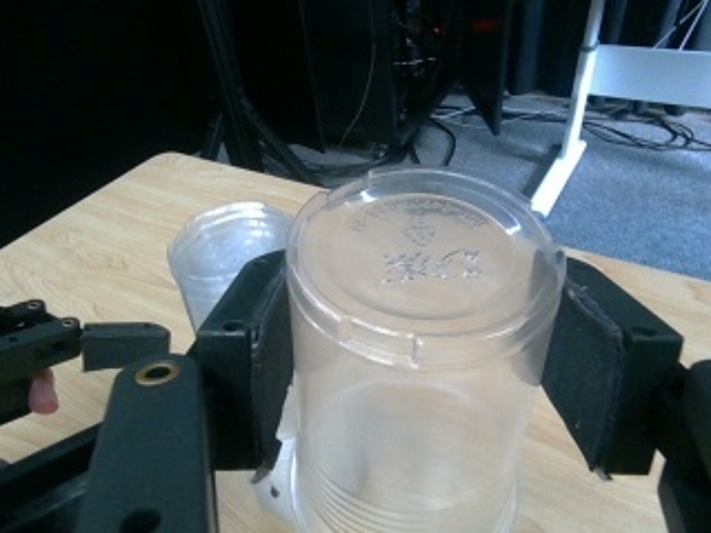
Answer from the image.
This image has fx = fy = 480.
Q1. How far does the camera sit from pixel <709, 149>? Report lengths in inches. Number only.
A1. 63.9

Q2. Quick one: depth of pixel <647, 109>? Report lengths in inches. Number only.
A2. 71.9

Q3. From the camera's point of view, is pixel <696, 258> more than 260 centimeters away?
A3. No

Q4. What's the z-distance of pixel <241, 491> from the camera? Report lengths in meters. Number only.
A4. 0.297

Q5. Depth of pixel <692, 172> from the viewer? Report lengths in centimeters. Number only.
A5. 153.6

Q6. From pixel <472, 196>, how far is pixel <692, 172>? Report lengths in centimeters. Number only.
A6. 181.8

